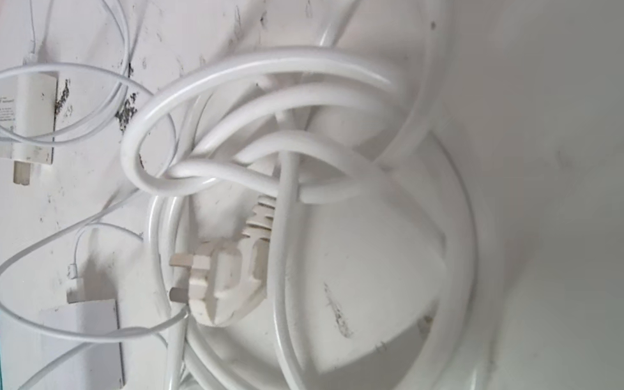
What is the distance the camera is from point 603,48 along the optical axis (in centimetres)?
13.1

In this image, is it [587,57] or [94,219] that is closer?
[587,57]

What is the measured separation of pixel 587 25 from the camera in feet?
0.437

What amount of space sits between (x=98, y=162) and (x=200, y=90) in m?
0.157

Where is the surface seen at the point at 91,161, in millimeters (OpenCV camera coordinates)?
(-145, -21, 269)

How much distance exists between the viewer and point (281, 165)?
0.162 meters

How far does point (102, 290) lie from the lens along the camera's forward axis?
0.824 ft

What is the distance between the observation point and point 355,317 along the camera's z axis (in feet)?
0.528

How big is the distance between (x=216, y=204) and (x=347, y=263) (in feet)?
0.242

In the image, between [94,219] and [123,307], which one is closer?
[123,307]

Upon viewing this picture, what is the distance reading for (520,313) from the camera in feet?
0.436

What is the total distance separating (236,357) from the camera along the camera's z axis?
0.189 m

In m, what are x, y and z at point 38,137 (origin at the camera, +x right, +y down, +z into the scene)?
(-0.191, -0.037, 0.282)

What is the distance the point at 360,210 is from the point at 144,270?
135 millimetres

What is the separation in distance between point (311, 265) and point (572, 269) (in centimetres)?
8.5

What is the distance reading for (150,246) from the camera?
0.195 m

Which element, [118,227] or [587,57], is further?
[118,227]

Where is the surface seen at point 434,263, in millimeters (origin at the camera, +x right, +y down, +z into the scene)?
(39, 22, 147)

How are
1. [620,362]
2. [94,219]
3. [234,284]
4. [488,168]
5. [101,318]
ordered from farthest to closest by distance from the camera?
[94,219] → [101,318] → [234,284] → [488,168] → [620,362]

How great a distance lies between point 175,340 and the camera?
18.1 centimetres

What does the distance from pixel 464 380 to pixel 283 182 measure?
8.5 centimetres

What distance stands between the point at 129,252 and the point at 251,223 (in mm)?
106

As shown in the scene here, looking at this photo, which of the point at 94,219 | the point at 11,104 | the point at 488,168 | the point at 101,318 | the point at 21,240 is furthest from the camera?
the point at 21,240
